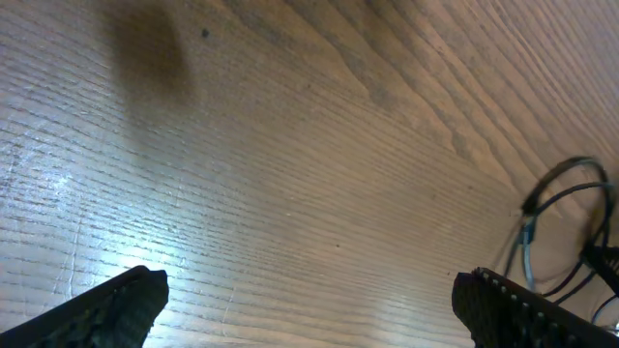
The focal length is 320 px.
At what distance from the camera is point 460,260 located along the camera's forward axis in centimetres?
28.3

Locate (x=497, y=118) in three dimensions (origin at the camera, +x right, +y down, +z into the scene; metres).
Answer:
(0.142, -0.043, 0.238)

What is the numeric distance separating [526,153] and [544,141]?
0.88 inches

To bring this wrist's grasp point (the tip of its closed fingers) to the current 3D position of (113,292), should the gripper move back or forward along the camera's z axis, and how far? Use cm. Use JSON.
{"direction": "back", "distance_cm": 2.0}

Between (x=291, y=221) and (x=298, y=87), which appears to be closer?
(x=298, y=87)

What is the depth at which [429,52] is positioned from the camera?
193 mm

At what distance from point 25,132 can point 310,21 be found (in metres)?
0.134

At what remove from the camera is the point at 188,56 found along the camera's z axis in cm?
14.1

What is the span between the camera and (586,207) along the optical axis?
0.348m

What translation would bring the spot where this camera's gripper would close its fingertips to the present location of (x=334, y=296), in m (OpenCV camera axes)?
(0.018, 0.056, 0.137)

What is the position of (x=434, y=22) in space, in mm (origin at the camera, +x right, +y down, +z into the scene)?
(74, -91, 187)

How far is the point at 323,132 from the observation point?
0.182m

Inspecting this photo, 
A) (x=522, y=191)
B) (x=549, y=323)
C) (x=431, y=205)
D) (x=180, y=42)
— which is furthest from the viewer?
(x=522, y=191)

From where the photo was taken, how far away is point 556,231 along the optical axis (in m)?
0.339

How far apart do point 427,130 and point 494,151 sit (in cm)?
7.8

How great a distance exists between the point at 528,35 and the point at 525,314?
0.227m

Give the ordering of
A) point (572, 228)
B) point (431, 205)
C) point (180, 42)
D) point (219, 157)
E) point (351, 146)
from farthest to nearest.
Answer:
point (572, 228) → point (431, 205) → point (351, 146) → point (219, 157) → point (180, 42)

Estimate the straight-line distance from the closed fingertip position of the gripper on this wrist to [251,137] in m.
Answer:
0.094

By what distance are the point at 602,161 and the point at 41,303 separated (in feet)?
1.567

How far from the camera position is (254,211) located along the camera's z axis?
18.2 centimetres

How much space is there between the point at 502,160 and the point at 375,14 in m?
0.170

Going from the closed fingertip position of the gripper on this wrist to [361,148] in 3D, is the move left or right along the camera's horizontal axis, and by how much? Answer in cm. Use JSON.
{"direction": "right", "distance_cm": 3.2}

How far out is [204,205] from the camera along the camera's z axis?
168 mm

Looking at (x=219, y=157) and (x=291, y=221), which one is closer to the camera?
(x=219, y=157)

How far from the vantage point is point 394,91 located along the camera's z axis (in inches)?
7.56

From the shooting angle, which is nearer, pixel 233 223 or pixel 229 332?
pixel 233 223

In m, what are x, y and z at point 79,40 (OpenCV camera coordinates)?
(-0.092, -0.054, 0.123)
